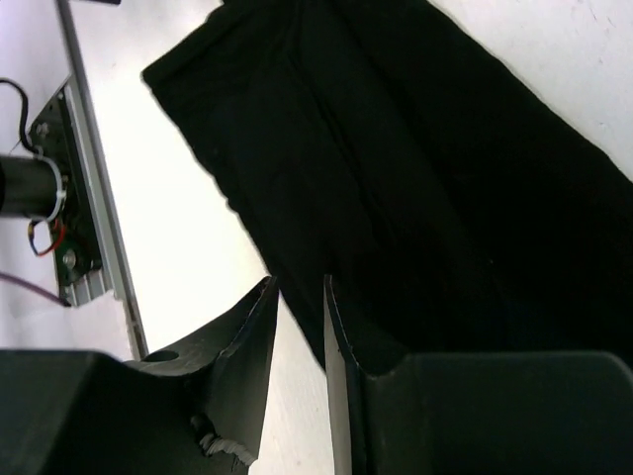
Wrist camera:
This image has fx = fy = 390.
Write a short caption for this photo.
Gripper above a dark cloth
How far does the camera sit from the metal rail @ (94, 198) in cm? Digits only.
38.3
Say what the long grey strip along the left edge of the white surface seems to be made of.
It seems to be made of metal.
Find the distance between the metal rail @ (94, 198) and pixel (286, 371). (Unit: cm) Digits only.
27.1
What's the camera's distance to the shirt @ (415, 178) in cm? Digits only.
17.6
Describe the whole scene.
A black two-fingered gripper reaches in from the bottom of the view over a white surface. A large piece of black fabric lies across the surface. At the left, beyond a grey rail, there is some equipment with wires and a dark cylindrical part.
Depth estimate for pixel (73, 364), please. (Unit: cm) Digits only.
3.3
